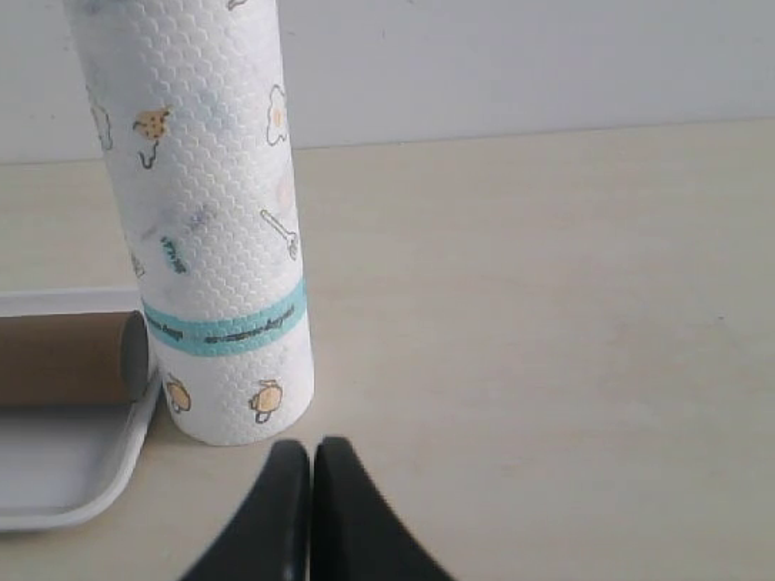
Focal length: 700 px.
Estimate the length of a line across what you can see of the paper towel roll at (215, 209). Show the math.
True size ≈ 7.6 cm
Edge pixels: (121, 219), (294, 201)
Size in the image = sqrt((294 - 121)^2 + (219 - 201)^2) = 174 px
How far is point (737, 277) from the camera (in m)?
0.439
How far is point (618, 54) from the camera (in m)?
0.611
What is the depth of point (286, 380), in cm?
35.4
